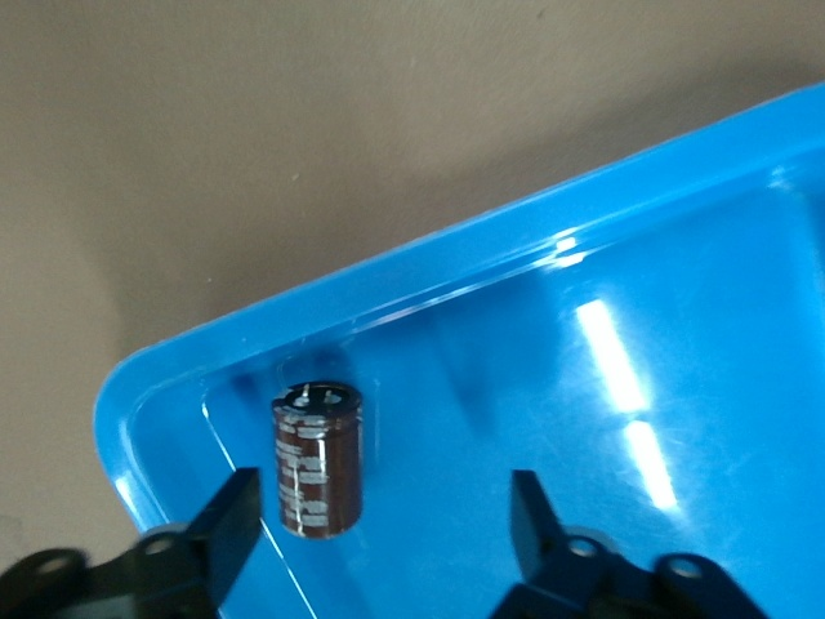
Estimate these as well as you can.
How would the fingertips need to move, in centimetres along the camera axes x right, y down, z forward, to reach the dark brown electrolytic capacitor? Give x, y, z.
(-1.9, -1.9, -1.8)
